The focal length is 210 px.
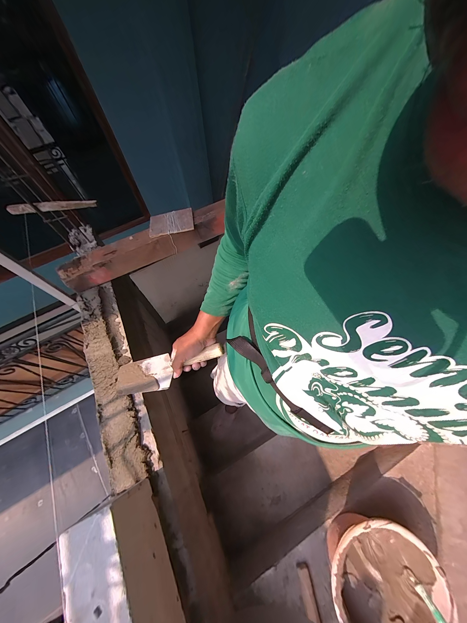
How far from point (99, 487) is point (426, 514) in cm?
242.9

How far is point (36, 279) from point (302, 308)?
856 mm

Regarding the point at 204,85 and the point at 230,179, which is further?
the point at 204,85

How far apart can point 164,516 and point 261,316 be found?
2.228 ft

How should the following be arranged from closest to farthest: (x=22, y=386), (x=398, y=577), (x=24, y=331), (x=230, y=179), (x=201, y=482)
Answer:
(x=230, y=179), (x=398, y=577), (x=201, y=482), (x=24, y=331), (x=22, y=386)

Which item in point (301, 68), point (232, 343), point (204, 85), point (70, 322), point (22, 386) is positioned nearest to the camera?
point (301, 68)

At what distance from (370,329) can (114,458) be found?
760 mm

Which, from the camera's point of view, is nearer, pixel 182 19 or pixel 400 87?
pixel 400 87

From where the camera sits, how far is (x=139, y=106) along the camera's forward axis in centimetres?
44.2

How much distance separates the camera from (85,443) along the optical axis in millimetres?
2046

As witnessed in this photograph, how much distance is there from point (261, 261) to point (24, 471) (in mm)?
2865

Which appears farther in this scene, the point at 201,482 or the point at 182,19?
the point at 201,482

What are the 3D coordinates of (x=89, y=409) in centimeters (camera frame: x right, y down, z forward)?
(-145.2, 99.5, 212.7)

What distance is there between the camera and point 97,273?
0.846 metres

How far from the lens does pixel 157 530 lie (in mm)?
517

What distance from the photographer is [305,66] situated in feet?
0.468

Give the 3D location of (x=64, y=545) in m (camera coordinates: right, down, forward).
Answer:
(-0.316, 0.437, 0.393)

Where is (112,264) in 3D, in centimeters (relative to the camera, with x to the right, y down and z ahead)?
(-48.6, -18.7, 84.2)

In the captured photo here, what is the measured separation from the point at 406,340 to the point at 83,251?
1235mm

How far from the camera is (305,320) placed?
0.194 metres

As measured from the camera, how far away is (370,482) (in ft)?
2.694

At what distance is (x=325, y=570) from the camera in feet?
2.215

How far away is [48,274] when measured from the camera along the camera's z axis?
1.311m
